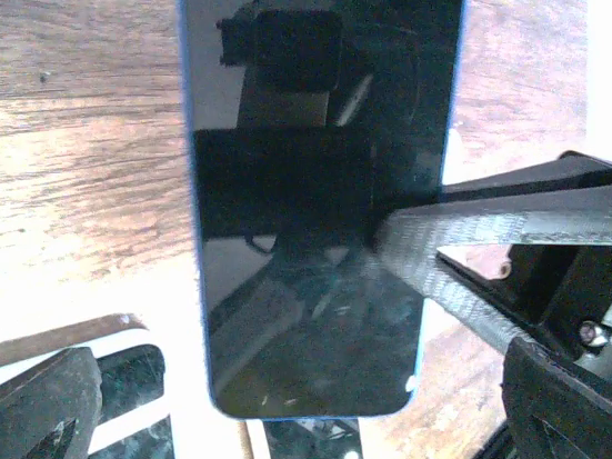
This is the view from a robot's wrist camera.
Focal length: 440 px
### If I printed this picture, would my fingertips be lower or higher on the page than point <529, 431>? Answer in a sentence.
The fingertips are higher in the picture.

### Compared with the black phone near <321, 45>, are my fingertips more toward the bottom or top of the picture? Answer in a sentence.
The fingertips are closer to the bottom edge than the black phone near <321, 45>.

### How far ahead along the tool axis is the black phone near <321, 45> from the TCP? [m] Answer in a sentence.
In the gripper's forward direction, the gap from the tips to the black phone near <321, 45> measures 0.043 metres.

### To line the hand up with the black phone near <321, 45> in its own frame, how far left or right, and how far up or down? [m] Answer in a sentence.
The gripper should go 0.005 metres to the right and 0.064 metres up.

